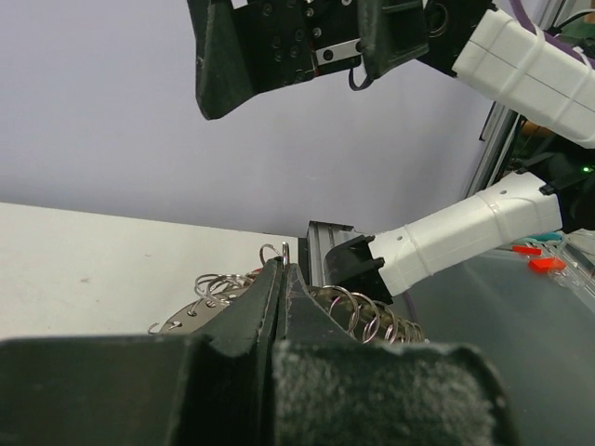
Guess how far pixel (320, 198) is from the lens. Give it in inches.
28.6 inches
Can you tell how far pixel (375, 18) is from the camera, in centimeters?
14.1 centimeters
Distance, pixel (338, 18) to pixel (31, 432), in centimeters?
23.4 centimeters
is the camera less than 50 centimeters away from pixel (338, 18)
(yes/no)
yes
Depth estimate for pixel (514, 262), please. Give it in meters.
0.744 meters
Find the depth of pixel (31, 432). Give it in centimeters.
2.9 centimeters
